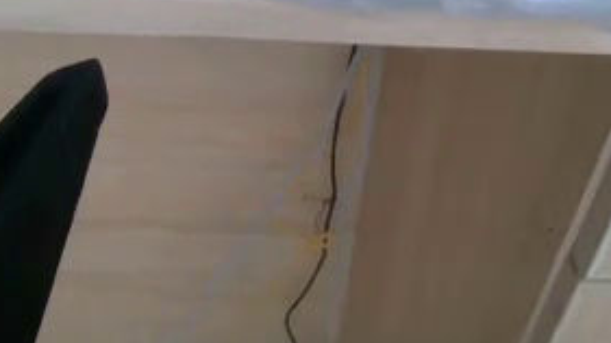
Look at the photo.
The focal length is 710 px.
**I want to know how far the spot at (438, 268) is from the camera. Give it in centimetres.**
57.9 centimetres

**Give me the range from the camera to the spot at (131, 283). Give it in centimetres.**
105.7 centimetres

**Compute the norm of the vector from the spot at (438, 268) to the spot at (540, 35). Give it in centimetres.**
36.0 centimetres

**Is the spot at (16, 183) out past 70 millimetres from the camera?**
Yes

